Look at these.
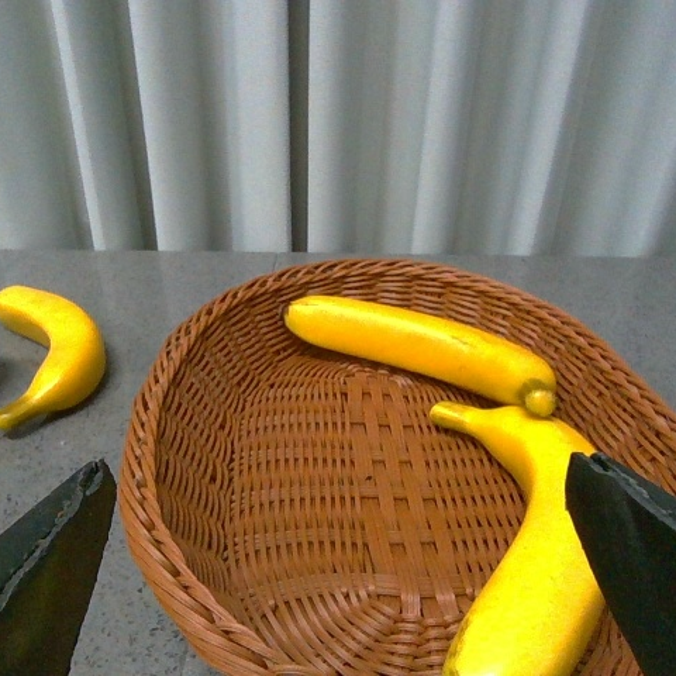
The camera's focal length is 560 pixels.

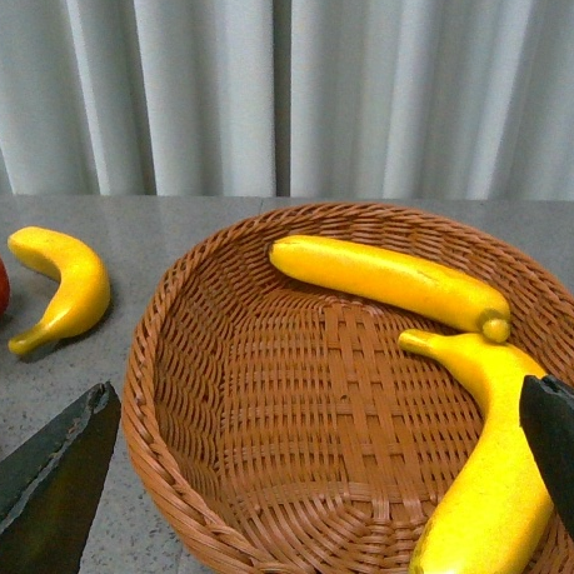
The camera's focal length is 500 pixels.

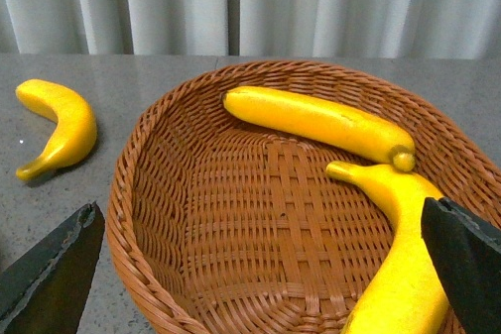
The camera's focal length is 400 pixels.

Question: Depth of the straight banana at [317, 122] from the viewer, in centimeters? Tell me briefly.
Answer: The depth is 36.7 cm.

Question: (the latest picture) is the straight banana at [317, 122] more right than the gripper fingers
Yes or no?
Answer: yes

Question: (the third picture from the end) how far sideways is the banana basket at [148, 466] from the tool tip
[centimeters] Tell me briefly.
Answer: Around 6.3 cm left.

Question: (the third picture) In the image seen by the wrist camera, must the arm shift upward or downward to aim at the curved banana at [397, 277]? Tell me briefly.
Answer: Down in the wrist-cam view.

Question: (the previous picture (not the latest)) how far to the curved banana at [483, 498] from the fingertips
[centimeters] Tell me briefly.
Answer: It's 15.2 cm.

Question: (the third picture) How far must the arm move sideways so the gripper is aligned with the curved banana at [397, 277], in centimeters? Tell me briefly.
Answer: Probably 9.0 cm right.

